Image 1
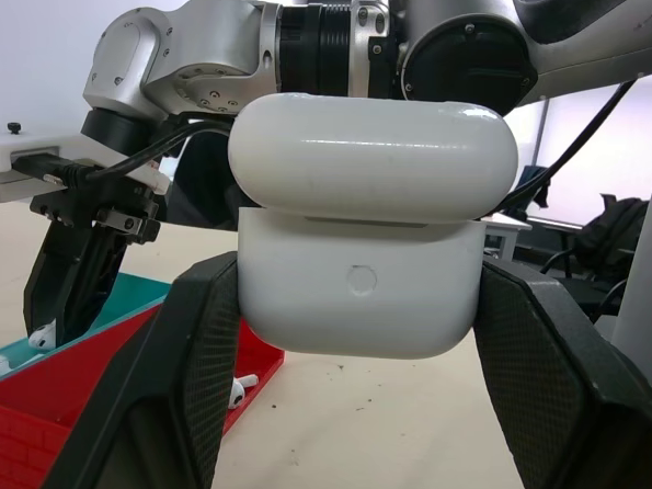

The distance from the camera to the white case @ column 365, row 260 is 3.4 inches.
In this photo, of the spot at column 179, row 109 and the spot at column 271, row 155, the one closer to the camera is the spot at column 271, row 155.
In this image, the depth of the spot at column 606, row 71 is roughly 9.2 inches.
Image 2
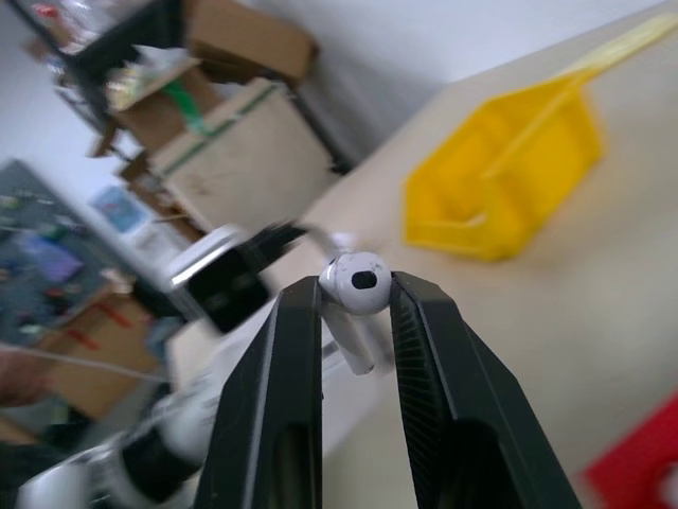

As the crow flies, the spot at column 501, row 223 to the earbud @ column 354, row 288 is 9.7 inches.
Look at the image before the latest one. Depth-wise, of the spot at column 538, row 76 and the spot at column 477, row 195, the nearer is the spot at column 477, row 195.
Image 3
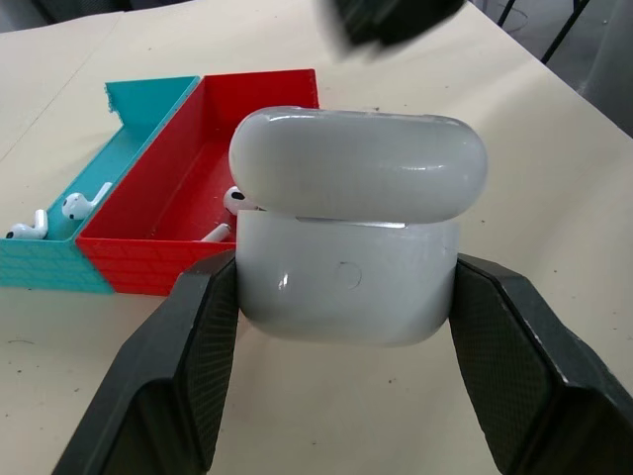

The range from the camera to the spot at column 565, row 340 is 2.5 inches.
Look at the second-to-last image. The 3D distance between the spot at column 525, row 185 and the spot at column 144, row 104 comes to 35.0 inches.
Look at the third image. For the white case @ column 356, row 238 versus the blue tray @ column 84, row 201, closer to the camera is the white case.
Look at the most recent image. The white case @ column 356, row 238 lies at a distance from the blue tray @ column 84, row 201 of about 10.1 inches.
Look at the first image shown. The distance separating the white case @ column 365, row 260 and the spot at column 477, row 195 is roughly 0.9 inches.
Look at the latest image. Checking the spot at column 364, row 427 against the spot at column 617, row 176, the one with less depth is the spot at column 364, row 427.
